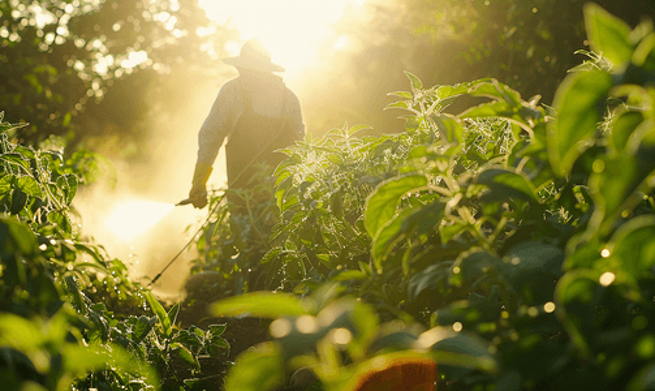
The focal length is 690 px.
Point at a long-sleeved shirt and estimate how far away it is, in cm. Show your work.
Pixel: (233, 110)
Edges: (198, 134), (291, 90)
Size in pixels = √((291 - 198)² + (134 - 90)²) = 103 px
Physical size ≈ 65.8 cm
Depth = focal length × physical size / size in pixels = 690 × 65.8 / 103 = 440.8 cm
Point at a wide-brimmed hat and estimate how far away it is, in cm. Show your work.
Pixel: (254, 57)
Edges: (223, 59), (283, 68)
Size in pixels = √((283 - 223)² + (68 - 59)²) = 61 px
Physical size ≈ 40.4 cm
Depth = focal length × physical size / size in pixels = 690 × 40.4 / 61 = 457.0 cm
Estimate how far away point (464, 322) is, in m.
1.632
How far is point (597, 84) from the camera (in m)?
1.506
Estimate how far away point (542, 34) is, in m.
5.518
